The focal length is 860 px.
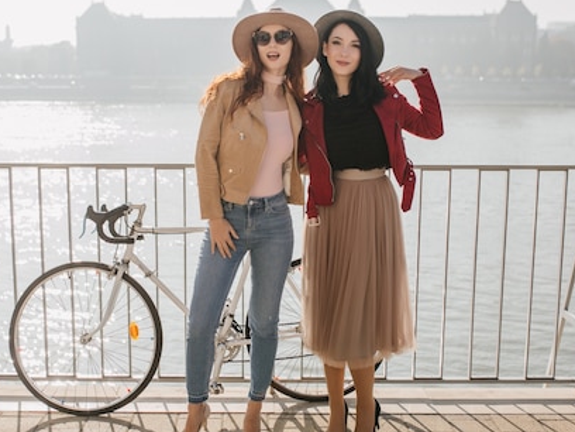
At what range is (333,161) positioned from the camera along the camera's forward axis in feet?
9.26

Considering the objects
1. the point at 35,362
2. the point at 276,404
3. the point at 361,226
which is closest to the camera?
the point at 361,226

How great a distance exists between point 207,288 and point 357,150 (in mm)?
662

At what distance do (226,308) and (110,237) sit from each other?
1.67 feet

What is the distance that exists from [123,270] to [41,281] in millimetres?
321

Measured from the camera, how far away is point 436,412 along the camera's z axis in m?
3.31

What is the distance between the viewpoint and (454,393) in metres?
3.58

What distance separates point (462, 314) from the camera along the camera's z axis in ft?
38.9

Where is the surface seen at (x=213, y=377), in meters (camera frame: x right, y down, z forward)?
(-0.28, 0.62, 3.26)

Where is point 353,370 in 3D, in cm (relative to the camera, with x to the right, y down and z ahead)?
(23, 54, 298)

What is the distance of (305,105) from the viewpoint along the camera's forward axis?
9.27 ft

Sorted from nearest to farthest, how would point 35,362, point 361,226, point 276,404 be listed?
point 361,226 < point 276,404 < point 35,362

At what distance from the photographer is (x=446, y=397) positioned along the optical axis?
3.50 m

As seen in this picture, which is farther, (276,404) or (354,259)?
(276,404)

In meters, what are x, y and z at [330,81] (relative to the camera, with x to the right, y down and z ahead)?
(0.14, -0.45, 2.88)

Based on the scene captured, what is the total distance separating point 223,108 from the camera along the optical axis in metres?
2.69

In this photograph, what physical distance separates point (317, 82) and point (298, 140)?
0.79 feet

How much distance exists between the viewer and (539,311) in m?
12.4

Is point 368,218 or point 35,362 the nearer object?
point 368,218

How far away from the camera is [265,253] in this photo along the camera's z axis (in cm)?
280

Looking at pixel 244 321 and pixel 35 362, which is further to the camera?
pixel 35 362

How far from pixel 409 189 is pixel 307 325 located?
580 mm

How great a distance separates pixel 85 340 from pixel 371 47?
1.52 meters
